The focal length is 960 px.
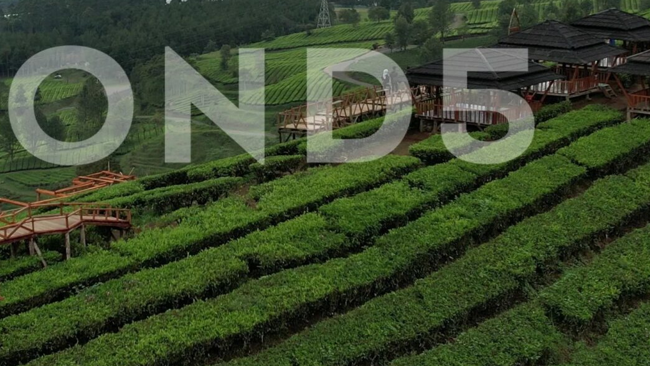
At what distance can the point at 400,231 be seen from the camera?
1005 inches

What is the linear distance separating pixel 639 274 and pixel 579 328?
2914mm

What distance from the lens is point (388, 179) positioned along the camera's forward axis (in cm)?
2884

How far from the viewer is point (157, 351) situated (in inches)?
782

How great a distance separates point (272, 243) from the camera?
24622 mm

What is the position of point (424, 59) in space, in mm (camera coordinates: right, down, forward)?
(7556, -9513, 75059)

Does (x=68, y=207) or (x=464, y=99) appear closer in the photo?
(x=68, y=207)

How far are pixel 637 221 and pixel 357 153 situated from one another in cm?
871

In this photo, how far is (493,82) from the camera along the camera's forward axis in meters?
32.0

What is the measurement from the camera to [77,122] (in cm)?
7266

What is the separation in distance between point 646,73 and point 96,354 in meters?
20.1

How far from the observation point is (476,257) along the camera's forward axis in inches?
976

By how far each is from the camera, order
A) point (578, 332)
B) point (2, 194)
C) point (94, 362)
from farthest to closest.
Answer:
point (2, 194) > point (578, 332) > point (94, 362)

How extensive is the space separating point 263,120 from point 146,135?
31.4ft

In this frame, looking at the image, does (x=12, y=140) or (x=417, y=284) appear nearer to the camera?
(x=417, y=284)

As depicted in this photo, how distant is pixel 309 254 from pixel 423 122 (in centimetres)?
1130

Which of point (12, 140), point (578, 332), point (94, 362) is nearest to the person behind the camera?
point (94, 362)

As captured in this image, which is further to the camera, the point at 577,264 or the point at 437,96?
the point at 437,96

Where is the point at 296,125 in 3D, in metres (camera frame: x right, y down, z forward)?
(-1.13, -2.20, 36.60)

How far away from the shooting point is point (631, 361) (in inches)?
856

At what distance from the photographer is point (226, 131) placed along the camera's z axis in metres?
71.6

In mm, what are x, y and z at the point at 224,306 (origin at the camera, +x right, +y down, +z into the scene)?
(-2274, 2744, 21721)

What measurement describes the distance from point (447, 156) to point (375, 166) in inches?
93.9
